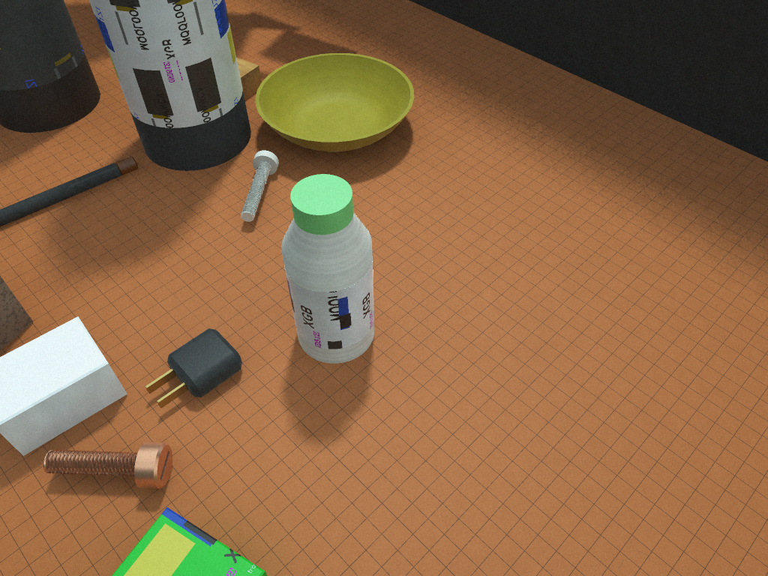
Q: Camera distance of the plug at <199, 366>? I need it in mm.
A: 348 mm
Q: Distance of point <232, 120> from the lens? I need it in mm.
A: 478 mm
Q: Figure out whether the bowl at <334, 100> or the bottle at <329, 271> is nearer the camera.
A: the bottle
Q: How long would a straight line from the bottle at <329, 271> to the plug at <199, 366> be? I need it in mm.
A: 101 mm
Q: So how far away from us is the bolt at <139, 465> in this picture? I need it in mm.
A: 306 mm
